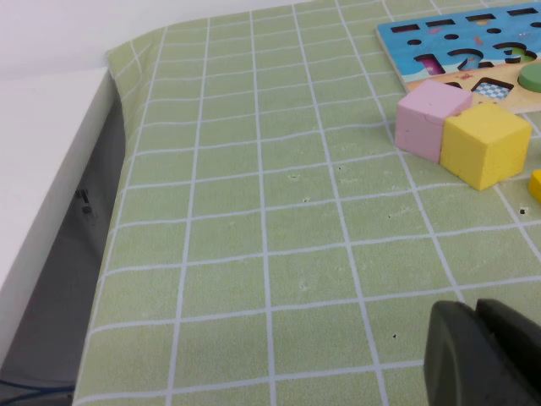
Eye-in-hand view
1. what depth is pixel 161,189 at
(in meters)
Estimated at 0.366 meters.
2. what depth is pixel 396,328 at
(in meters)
Estimated at 0.257 meters.
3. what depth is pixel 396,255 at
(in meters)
Estimated at 0.293 meters.
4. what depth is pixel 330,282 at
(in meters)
Estimated at 0.284 meters.
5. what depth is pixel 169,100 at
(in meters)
Estimated at 0.466 meters.
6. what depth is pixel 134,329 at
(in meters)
Estimated at 0.275 meters.
